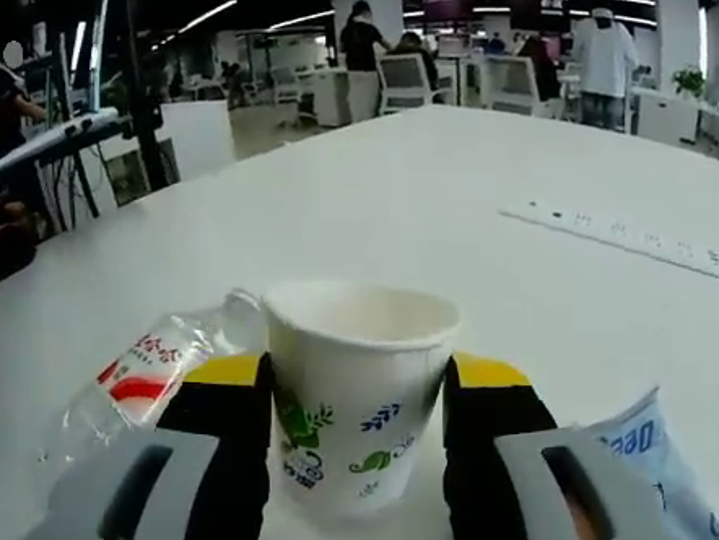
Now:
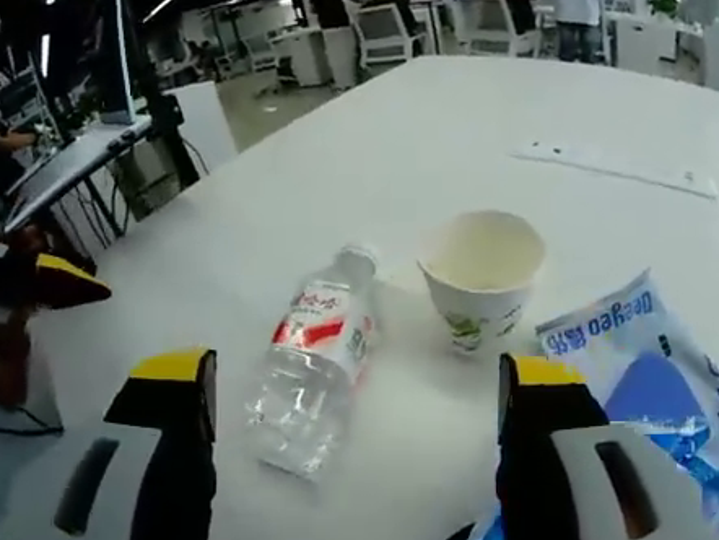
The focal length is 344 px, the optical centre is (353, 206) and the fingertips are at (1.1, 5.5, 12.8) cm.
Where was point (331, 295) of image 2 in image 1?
[176, 345]
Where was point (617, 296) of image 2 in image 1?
[606, 426]
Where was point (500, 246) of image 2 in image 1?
[402, 316]
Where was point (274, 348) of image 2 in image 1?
[93, 387]
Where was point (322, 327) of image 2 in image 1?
[143, 383]
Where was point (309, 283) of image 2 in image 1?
[169, 323]
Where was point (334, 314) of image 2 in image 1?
[163, 371]
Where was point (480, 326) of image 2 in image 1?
[319, 429]
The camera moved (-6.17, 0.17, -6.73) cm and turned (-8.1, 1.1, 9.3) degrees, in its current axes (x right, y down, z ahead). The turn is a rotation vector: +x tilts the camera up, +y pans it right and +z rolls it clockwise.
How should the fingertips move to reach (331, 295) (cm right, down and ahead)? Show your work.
In image 1: (176, 345)
Lens distortion: too large to triangulate
Depth by eye: about 20.8 cm
Right of the camera = (x - centre x) * depth / focal length = (331 - 353) * 20.8 / 344 = -1.3 cm
Down from the camera = (y - centre y) * depth / focal length = (295 - 206) * 20.8 / 344 = 5.4 cm
Offset = (right, down, depth) - fingertips = (-1.3, 5.4, 20.8) - (1.1, 5.5, 12.8) = (-2.4, -0.1, 8.0) cm
If I closed now, would that point be between the fingertips? no
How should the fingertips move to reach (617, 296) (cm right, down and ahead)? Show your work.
In image 1: (606, 426)
Lens distortion: too large to triangulate
Depth by eye: about 17.4 cm
Right of the camera: about 17.6 cm
Down from the camera: about 6.1 cm
Offset = (right, down, depth) - fingertips = (17.6, 6.1, 17.4) - (1.1, 5.5, 12.8) = (16.5, 0.6, 4.6) cm
If I closed now, would that point be between the fingertips? no
